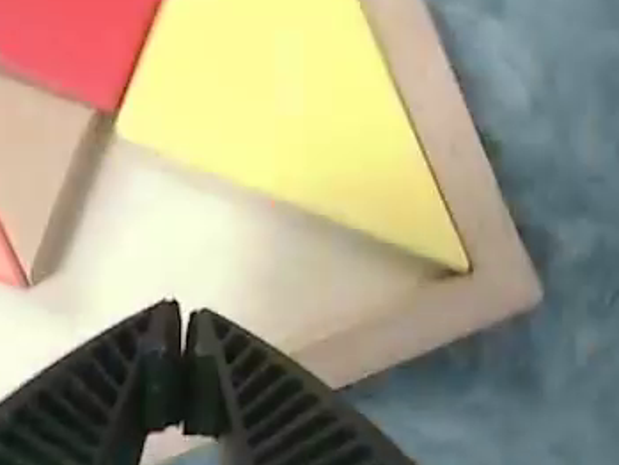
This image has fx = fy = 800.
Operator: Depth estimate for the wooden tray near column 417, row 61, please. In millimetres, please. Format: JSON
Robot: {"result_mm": 145}
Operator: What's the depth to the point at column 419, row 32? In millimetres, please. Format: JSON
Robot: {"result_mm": 144}
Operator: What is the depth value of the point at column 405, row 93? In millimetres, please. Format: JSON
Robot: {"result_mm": 145}
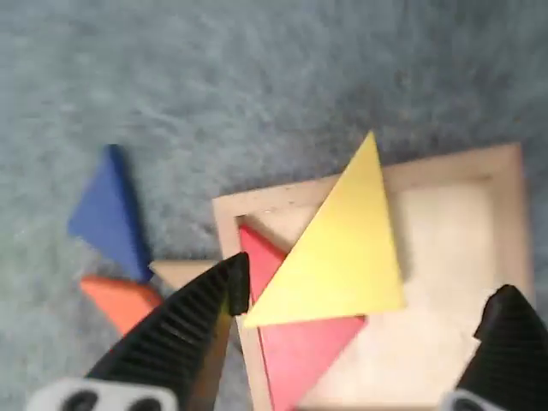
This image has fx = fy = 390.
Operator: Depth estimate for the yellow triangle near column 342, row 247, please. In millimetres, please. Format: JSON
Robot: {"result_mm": 156}
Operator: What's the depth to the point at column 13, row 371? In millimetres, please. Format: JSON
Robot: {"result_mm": 224}
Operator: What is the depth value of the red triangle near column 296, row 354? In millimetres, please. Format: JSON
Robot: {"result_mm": 175}
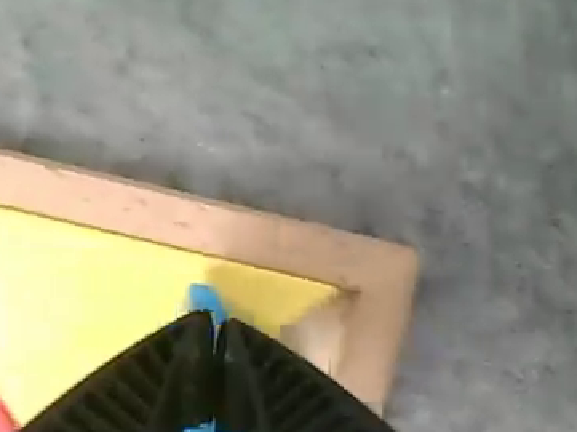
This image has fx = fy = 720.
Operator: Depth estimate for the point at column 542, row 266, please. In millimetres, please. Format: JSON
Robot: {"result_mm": 152}
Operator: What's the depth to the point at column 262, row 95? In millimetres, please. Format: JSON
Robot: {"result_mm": 145}
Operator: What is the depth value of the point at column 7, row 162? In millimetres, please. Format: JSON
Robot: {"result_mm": 136}
